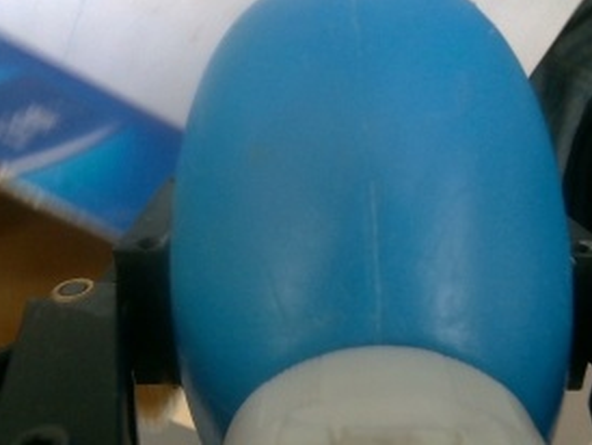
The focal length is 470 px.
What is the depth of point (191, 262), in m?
0.071
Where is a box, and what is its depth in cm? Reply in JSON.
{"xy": [3, 165], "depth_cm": 19.3}
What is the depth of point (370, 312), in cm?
6.2
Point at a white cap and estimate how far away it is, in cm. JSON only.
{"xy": [379, 396], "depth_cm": 5.4}
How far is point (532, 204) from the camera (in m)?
0.069
